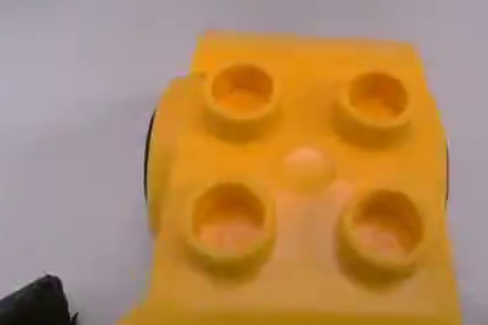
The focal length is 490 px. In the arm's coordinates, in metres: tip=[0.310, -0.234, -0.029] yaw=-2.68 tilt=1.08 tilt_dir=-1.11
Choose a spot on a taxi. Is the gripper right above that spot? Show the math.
Taxi: at (304, 232)
Where the gripper would land: (309, 301)
Offset right in the image ≈ 0.000 m
Offset up in the image ≈ -0.001 m
Image right, in the arm's axes = (cos(yaw), sin(yaw)) = (cos(-2.68), sin(-2.68)) = (-0.895, -0.445)
Image up, in the arm's axes = (-sin(yaw), cos(yaw)) = (0.445, -0.895)
Move = offset right × image right + offset up × image up = 0.000 × (-0.895, -0.445) + (-0.001) × (0.445, -0.895) = (0.000, 0.001) m
Target = tip + move = (0.310, -0.234) + (0.000, 0.001) = (0.310, -0.233) m
Length of the move = √(0.000² + 0.001²) = 0.001 m
Lined up (within 0.02 m)? 0.001 < 0.02, so yes
